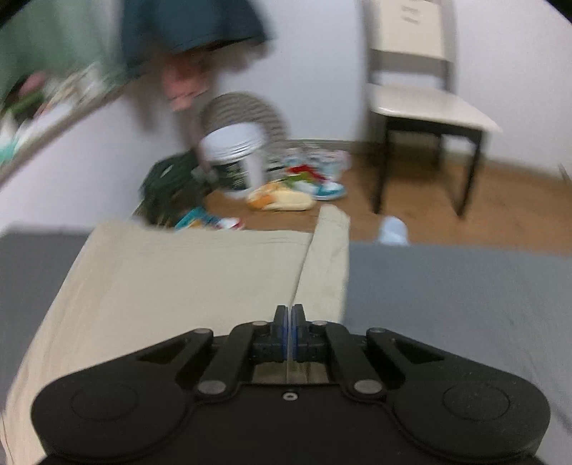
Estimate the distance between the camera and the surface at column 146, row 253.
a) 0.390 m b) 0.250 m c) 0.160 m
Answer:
b)
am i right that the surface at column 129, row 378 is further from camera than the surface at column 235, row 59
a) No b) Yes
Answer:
a)
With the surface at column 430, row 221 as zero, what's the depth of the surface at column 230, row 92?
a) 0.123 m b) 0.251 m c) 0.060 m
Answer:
b)
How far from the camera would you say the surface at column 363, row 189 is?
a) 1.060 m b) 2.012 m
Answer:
a)
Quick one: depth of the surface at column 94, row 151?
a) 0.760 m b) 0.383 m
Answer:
a)
